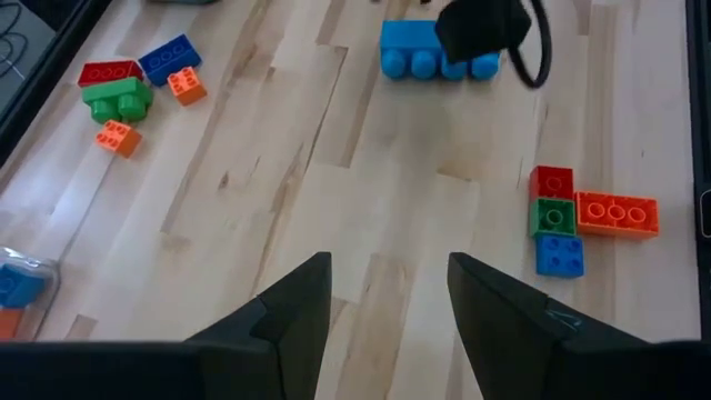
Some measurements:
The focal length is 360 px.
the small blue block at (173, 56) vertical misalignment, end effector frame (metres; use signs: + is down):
-0.076
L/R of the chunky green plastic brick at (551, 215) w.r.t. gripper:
right
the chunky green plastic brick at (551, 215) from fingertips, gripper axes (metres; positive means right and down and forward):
[0.158, 0.061, 0.195]
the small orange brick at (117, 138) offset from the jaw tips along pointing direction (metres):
0.295
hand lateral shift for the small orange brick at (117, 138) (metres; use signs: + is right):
-0.277
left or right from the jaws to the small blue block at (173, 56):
left
